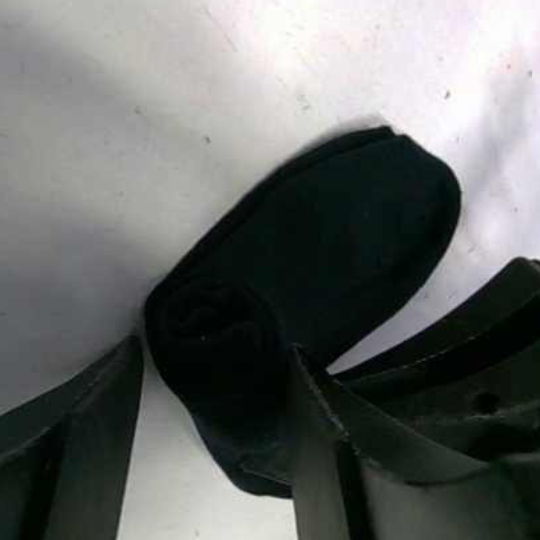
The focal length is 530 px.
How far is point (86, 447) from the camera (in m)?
0.094
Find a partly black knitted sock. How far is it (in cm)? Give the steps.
Location: (320, 254)
Edge pixels: (197, 428), (389, 130)
Apparent size = sqrt((389 - 197)^2 + (428 - 130)^2) = 354 px
True size ≈ 11.8 cm
Depth = focal length * true size / apparent size = 530 * 11.8 / 354 = 17.7 cm
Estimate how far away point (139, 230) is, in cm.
13.4
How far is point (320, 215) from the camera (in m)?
0.169
